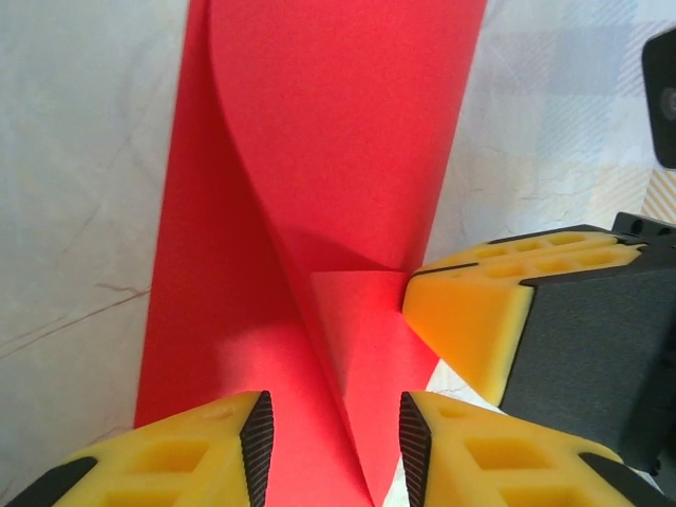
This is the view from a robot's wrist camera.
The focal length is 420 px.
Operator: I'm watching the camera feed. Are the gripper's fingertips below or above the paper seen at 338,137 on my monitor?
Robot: below
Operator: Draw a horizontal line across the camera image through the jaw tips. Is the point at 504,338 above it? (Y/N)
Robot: Y
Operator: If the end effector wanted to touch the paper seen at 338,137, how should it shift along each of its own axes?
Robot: right by 0.1 centimeters, up by 5.3 centimeters and forward by 3.7 centimeters
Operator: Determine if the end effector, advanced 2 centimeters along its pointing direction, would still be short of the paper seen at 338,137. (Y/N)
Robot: Y
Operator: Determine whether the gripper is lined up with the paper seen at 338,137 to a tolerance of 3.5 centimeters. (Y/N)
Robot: N
